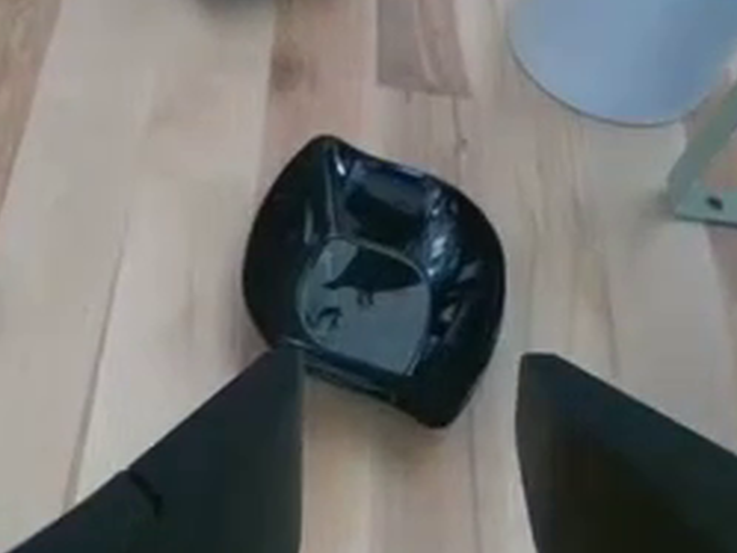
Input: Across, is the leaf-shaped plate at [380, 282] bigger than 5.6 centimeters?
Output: Yes
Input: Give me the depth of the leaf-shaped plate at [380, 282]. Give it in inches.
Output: 12.4 inches
